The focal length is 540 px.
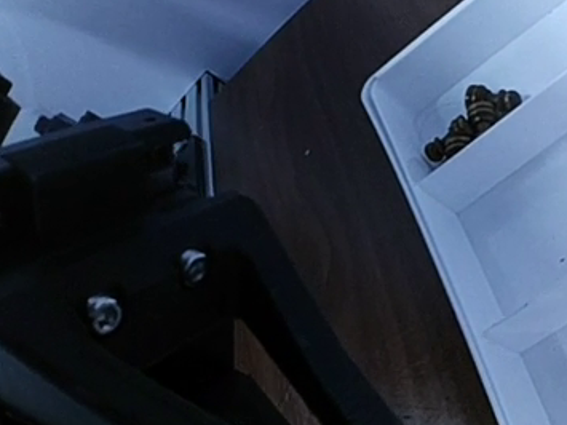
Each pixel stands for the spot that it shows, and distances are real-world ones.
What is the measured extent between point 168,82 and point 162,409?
59.4 cm

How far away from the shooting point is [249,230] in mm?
113

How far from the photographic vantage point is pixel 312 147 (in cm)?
38.1

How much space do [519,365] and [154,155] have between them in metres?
0.15

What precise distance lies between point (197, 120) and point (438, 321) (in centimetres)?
39.9

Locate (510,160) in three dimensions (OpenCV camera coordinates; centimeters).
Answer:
(10.2, -2.4, 23.1)

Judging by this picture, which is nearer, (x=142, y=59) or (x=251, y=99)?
(x=251, y=99)

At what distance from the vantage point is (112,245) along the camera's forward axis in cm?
9.8

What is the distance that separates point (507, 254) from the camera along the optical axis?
8.70 inches

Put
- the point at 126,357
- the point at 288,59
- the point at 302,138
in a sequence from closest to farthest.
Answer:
the point at 126,357
the point at 302,138
the point at 288,59

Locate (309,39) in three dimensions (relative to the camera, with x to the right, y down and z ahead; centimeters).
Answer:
(2.0, -15.5, 46.9)

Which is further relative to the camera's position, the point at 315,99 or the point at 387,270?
the point at 315,99

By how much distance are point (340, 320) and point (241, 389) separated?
0.494 feet

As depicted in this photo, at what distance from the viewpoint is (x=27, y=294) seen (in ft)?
0.27

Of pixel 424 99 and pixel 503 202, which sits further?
pixel 424 99

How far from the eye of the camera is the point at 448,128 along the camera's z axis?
27.9 cm

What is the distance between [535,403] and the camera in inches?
6.88

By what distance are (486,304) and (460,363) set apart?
0.03 m

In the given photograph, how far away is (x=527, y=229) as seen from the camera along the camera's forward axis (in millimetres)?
219

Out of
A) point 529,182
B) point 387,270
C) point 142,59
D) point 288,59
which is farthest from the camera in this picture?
point 142,59

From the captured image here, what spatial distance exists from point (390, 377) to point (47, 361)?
0.646 feet

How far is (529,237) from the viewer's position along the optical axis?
216mm

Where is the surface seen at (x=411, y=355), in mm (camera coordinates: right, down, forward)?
(59, 67, 241)
